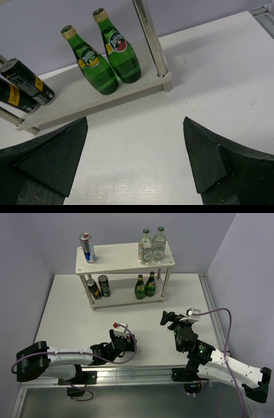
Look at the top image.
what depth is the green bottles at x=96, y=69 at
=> 15.2 in
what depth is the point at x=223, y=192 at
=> 3.0 in
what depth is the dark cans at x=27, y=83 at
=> 17.8 in
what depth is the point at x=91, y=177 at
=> 15.8 in
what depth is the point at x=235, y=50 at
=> 18.9 in
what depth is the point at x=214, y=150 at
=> 3.3 in
